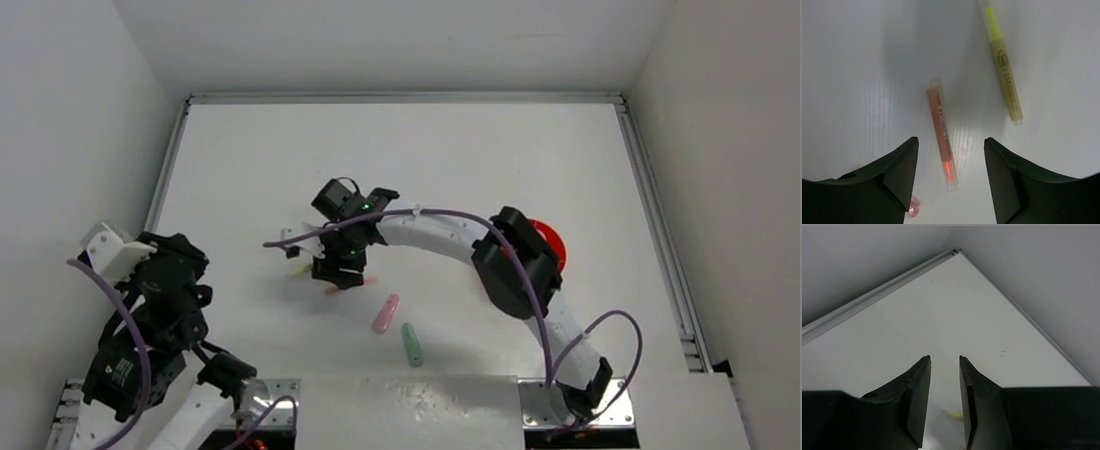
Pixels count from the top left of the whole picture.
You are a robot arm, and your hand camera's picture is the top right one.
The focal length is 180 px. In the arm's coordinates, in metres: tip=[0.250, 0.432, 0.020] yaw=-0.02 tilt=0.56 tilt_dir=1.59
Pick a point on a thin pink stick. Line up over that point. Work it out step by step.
Thin pink stick: at (941, 135)
Going straight down, the gripper lands at: (951, 124)
Error right in the picture ≈ -0.010 m
Error up in the picture ≈ -0.009 m
Picture right, in the arm's axes = (cos(yaw), sin(yaw)) = (cos(-0.02), sin(-0.02)) = (1.000, -0.020)
Picture up, in the arm's axes = (-sin(yaw), cos(yaw)) = (0.020, 1.000)
Move = error right × picture right + error up × picture up = -0.010 × (1.000, -0.020) + (-0.009) × (0.020, 1.000) = (-0.010, -0.009) m
Goal = tip + move = (0.250, 0.432) + (-0.010, -0.009) = (0.240, 0.423) m
Length of the move = √((-0.010)² + (-0.009)²) = 0.013 m
Lined up to begin with (within 0.02 m)? 0.013 < 0.02, so yes
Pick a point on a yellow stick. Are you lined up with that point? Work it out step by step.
Yellow stick: at (1003, 68)
Going straight down, the gripper lands at: (951, 124)
Error right in the picture ≈ 0.046 m
Error up in the picture ≈ 0.056 m
Picture right, in the arm's axes = (cos(yaw), sin(yaw)) = (cos(-0.02), sin(-0.02)) = (1.000, -0.020)
Picture up, in the arm's axes = (-sin(yaw), cos(yaw)) = (0.020, 1.000)
Move = error right × picture right + error up × picture up = 0.046 × (1.000, -0.020) + 0.056 × (0.020, 1.000) = (0.047, 0.055) m
Goal = tip + move = (0.250, 0.432) + (0.047, 0.055) = (0.297, 0.487) m
Length of the move = √(0.047² + 0.055²) = 0.072 m
Lined up (within 0.02 m)? 0.072 ≥ 0.02, so no
